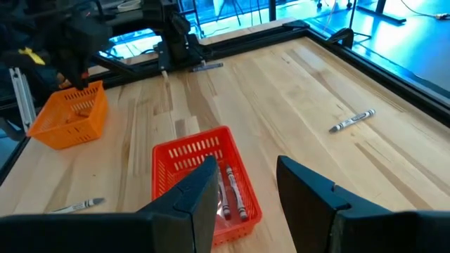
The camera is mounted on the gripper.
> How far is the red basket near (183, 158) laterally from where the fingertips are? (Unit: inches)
Left 3.2 in.
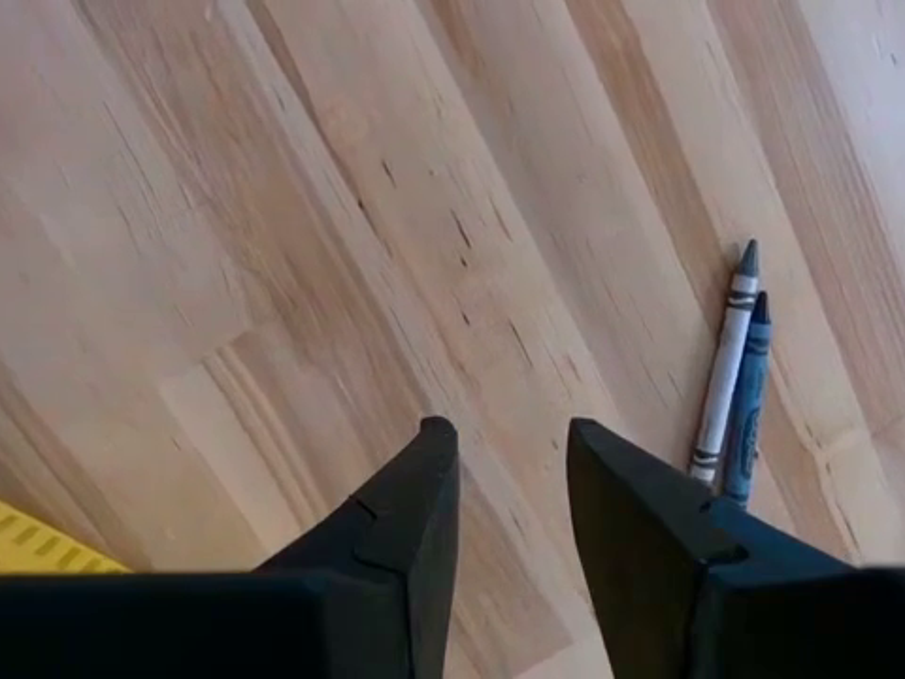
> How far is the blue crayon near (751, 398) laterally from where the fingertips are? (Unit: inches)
Right 3.8 in.
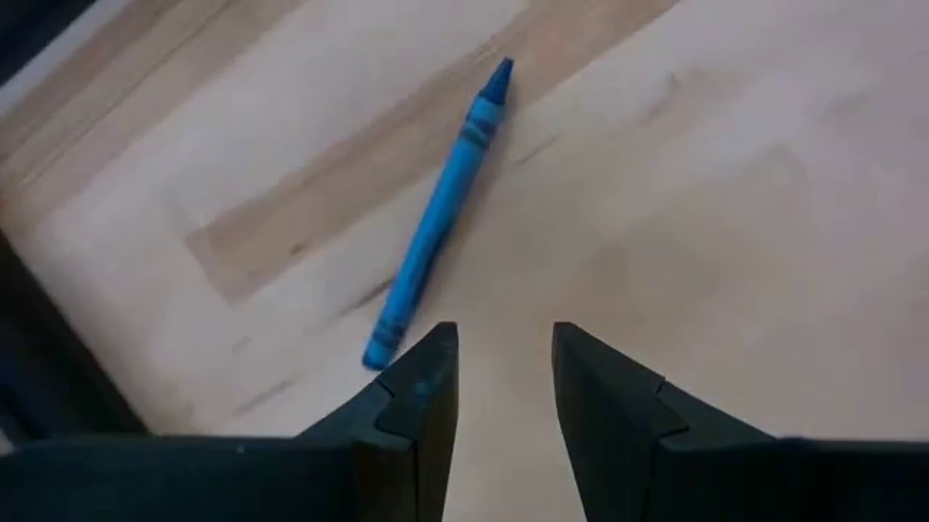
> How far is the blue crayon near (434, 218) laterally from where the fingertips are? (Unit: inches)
Left 0.8 in.
